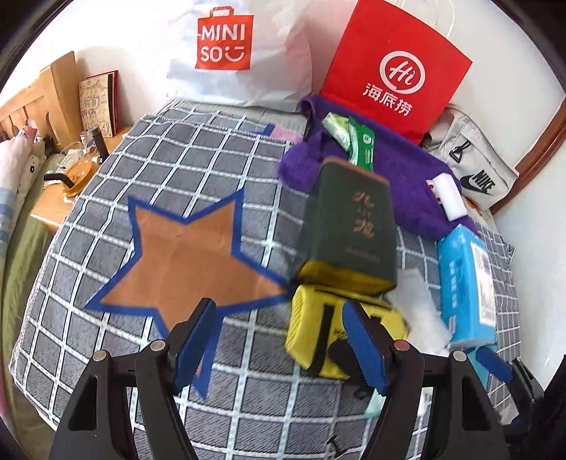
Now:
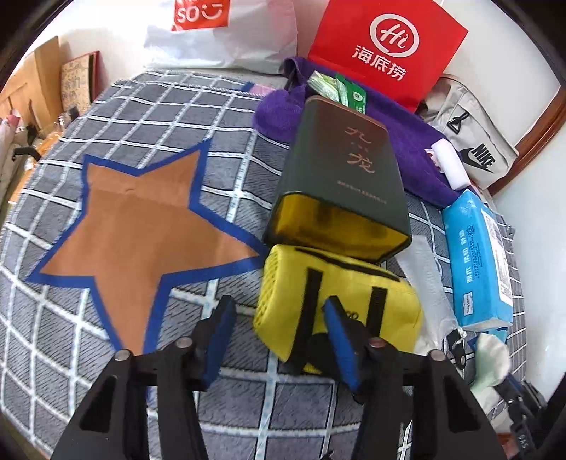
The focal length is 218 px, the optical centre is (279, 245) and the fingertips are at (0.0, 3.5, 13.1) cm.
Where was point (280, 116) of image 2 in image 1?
[301, 171]
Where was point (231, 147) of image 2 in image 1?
[261, 199]
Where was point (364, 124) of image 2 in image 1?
[369, 184]
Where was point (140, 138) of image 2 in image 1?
[179, 184]
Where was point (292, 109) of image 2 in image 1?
[311, 164]
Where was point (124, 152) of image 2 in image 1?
[167, 198]
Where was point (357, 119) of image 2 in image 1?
[364, 179]
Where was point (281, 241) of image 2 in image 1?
[304, 281]
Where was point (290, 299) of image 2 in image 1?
[311, 326]
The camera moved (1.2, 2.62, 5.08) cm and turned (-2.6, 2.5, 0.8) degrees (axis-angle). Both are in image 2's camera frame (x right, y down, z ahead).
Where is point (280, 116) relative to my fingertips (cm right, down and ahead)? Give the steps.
Same point in image 1: (301, 171)
Lens distortion: too large to triangulate
Estimated depth ~ 17.4 cm
Right of the camera ~ 0.1 cm
Down from the camera ~ -11.8 cm
From the fingertips = (right, down, depth) - fingertips = (0.1, -11.8, 17.4) - (0.0, 3.5, 13.1) = (0.1, -15.3, 4.3) cm
Between the fingers? no
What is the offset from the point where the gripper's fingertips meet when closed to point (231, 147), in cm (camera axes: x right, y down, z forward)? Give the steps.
Same point in image 1: (261, 199)
Lens distortion: too large to triangulate
Estimated depth ~ 17.3 cm
Right of the camera ~ -4.2 cm
Down from the camera ~ -8.6 cm
From the fingertips = (right, down, depth) - fingertips = (-4.2, -8.6, 17.3) - (0.0, 3.5, 13.1) = (-4.2, -12.1, 4.2) cm
Between the fingers? no
